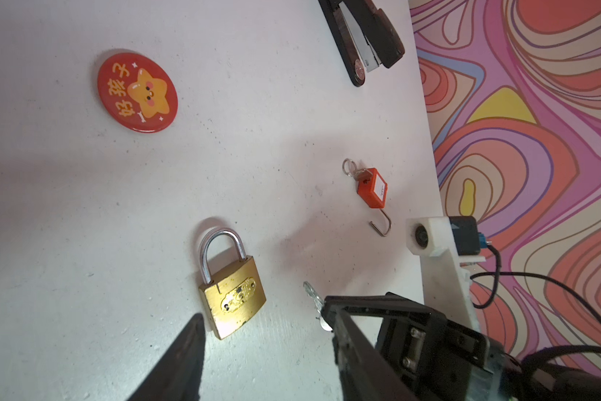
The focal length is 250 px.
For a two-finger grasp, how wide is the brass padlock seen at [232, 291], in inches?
roughly 1.9in
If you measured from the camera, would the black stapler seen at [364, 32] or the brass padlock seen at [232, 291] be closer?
Going with the brass padlock.
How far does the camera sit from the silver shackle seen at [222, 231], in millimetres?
Looks like 191mm.
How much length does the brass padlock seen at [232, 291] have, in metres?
Around 0.071m long.
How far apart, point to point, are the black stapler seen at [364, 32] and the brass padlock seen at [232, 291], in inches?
Around 13.3in.
